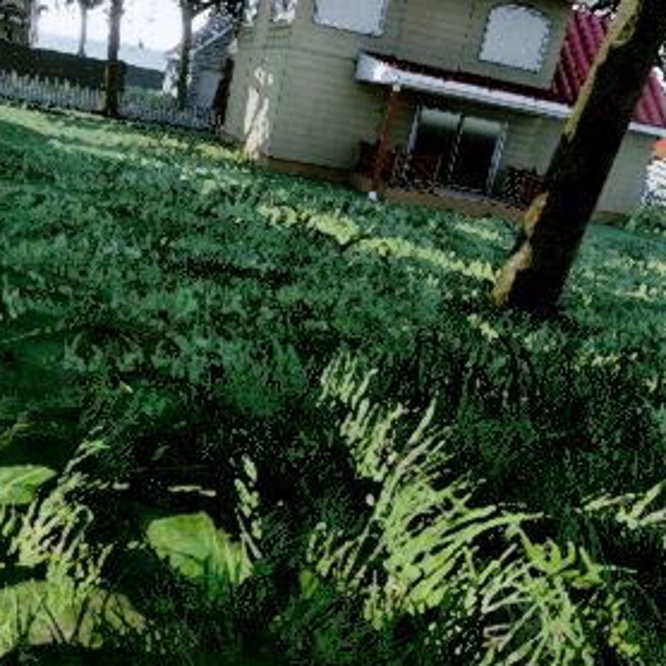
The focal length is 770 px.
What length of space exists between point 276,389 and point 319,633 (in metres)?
2.65

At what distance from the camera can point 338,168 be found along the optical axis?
72.0ft

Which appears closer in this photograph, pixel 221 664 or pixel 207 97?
pixel 221 664

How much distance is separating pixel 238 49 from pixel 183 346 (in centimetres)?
2366

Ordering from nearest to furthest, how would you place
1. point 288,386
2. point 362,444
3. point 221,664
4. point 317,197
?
1. point 221,664
2. point 362,444
3. point 288,386
4. point 317,197

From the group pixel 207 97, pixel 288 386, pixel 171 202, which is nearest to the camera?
pixel 288 386

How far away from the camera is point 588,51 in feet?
84.8

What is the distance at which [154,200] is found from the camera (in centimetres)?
1268

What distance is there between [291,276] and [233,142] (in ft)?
59.8

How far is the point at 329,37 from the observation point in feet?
67.6

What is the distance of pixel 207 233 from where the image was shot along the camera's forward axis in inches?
430

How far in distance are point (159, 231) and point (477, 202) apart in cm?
1189

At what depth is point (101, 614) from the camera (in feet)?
9.44

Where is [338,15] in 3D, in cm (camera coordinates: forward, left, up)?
(2054, -11, 864)

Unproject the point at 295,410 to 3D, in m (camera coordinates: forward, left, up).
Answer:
(4.93, 0.25, -0.49)

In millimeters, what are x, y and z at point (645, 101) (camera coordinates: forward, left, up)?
(25546, -10052, 7580)

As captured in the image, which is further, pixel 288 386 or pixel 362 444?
pixel 288 386

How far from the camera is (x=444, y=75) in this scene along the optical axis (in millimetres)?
19482

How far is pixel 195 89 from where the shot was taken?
4606 centimetres

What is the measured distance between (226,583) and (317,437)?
64.1 inches

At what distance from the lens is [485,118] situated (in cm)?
2271

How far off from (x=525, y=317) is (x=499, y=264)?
372 centimetres

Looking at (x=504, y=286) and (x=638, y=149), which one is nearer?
(x=504, y=286)
